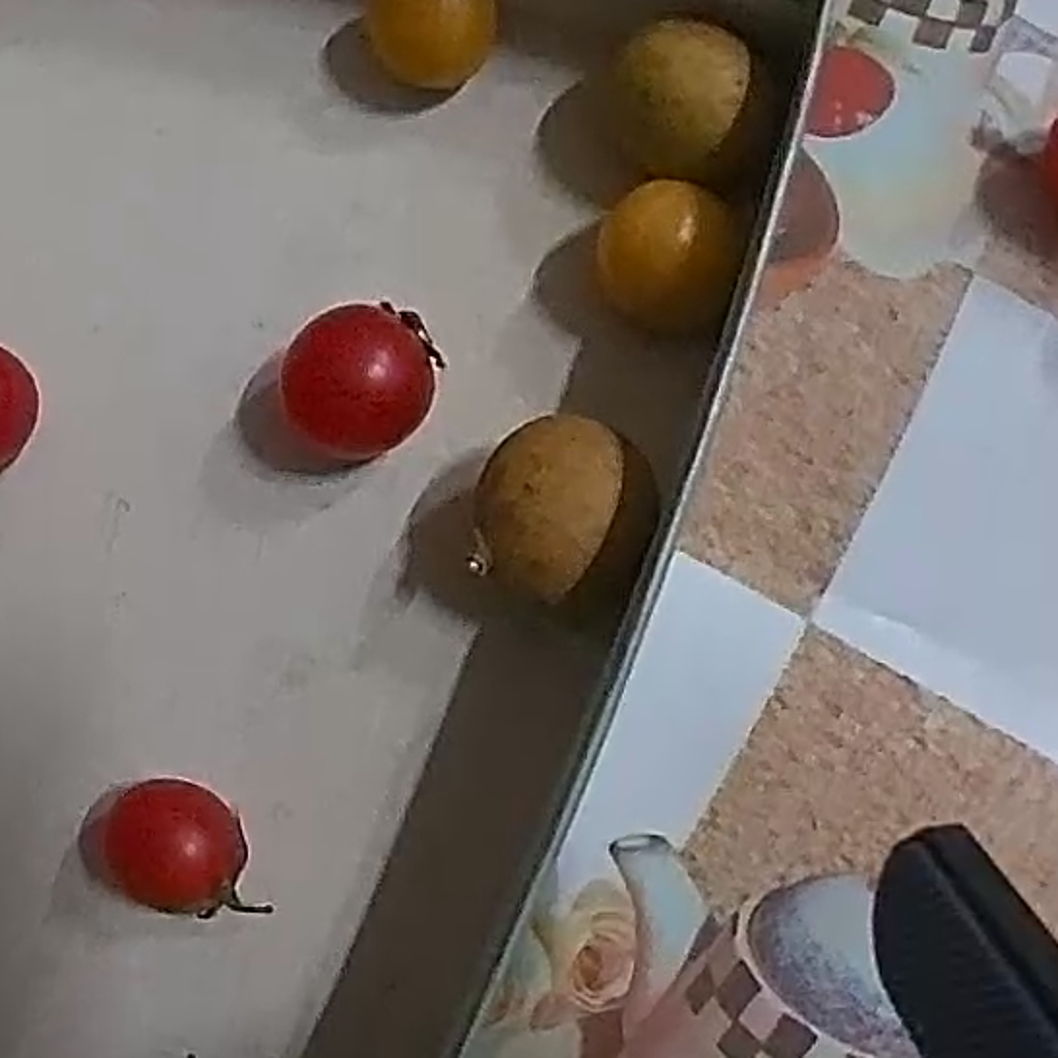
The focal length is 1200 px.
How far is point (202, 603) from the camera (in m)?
0.189
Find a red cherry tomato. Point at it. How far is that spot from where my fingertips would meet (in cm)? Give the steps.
Where the fingertips would meet: at (384, 832), depth ≈ 12.9 cm
Red cherry tomato: at (363, 363), depth ≈ 17.1 cm
Ahead = object depth - fingertip depth = 17.1 - 12.9 = 4.2 cm
Right of the fingertips ≈ -0.3 cm
Down from the fingertips ≈ -5.7 cm
Straight-line distance = √(ahead² + right² + down²) = √(4.2² + (-0.3)² + (-5.7)²) = 7.1 cm
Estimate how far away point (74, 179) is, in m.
0.207
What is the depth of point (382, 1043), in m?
0.172
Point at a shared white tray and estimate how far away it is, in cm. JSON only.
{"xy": [72, 74], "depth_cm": 21.1}
